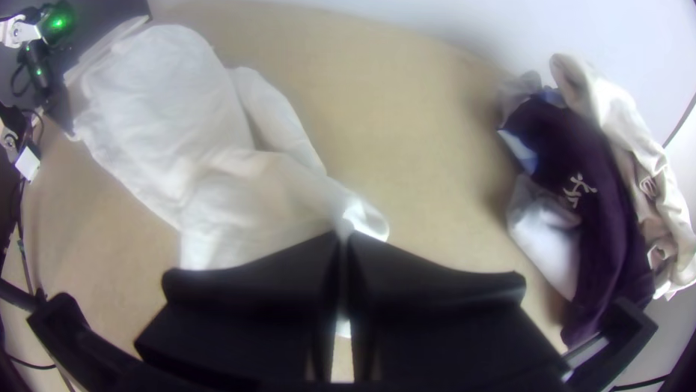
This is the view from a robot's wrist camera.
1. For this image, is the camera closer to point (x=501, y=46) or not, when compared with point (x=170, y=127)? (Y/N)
N.
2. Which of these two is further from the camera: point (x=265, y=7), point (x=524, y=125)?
point (x=265, y=7)
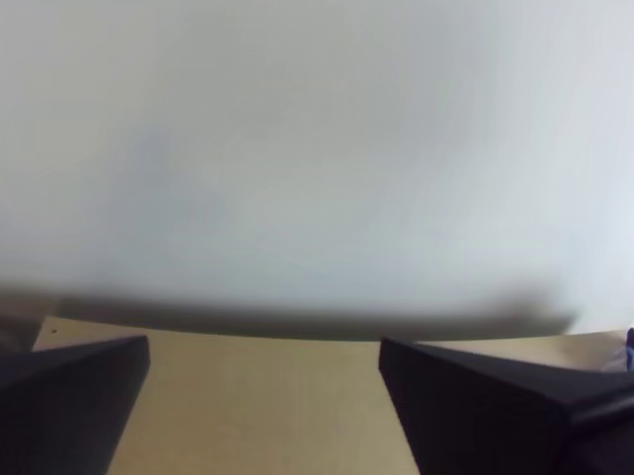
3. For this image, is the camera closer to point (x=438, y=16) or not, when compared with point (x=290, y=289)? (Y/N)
Y.
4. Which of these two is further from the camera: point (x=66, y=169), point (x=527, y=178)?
point (x=527, y=178)
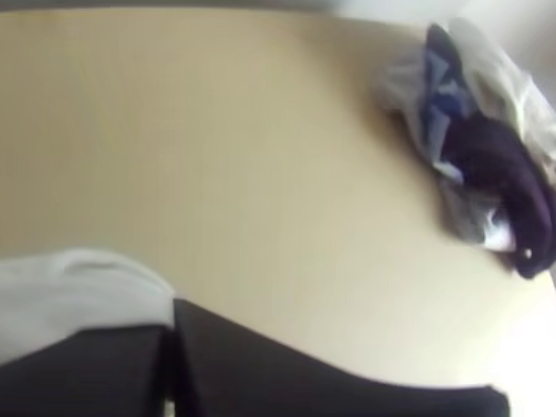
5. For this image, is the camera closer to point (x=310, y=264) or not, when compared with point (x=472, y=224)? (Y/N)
Y.
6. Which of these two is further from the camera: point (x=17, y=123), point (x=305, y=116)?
point (x=305, y=116)
